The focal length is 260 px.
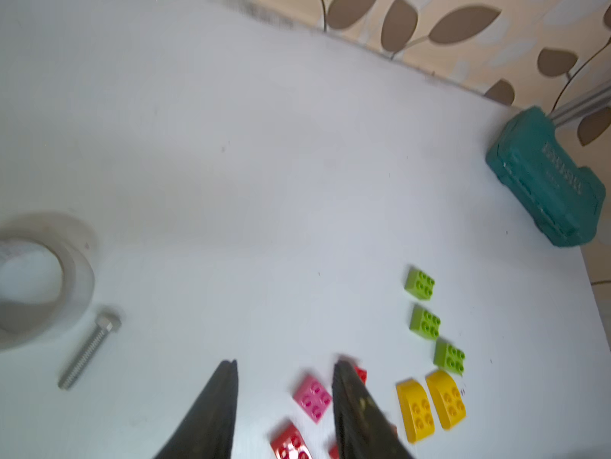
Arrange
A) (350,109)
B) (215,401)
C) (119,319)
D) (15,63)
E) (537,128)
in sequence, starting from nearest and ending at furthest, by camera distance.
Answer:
(215,401), (119,319), (15,63), (350,109), (537,128)

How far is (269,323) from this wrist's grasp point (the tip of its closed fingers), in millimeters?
227

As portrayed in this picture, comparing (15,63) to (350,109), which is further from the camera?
(350,109)

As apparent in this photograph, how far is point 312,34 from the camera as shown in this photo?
47.2 cm

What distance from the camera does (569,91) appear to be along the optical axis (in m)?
0.663

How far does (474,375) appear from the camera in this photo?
1.355ft

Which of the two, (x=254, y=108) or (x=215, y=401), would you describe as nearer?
(x=215, y=401)

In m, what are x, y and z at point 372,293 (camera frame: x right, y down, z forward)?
(0.095, 0.087, 0.379)

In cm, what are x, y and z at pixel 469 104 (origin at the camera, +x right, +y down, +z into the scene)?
(36.2, -26.0, 60.0)

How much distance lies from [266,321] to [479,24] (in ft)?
2.104

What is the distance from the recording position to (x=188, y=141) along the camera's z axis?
329 millimetres

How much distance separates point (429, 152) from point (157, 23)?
19.57 inches

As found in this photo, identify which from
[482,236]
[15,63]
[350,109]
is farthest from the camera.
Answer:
[482,236]

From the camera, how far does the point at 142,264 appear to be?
0.894 ft

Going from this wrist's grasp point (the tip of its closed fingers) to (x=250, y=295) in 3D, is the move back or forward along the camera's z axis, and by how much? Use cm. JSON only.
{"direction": "forward", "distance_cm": 21.5}

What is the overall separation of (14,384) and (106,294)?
0.096m

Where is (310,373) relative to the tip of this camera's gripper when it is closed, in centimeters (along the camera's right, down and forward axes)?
(1.2, 11.5, 22.1)

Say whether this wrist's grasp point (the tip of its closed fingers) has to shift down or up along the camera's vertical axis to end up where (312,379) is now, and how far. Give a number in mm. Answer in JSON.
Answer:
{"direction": "down", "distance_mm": 115}

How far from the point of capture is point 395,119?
49.4cm

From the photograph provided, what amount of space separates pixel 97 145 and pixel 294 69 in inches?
12.42

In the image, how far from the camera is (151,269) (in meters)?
0.275

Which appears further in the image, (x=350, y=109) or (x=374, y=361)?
(x=350, y=109)

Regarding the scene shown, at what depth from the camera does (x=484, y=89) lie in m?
0.649

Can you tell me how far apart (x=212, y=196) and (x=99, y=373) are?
0.689 feet

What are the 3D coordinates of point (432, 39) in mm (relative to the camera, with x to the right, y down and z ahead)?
(255, -360, 538)

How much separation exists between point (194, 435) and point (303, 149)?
37.4 centimetres

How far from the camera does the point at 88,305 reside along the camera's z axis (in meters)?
0.244
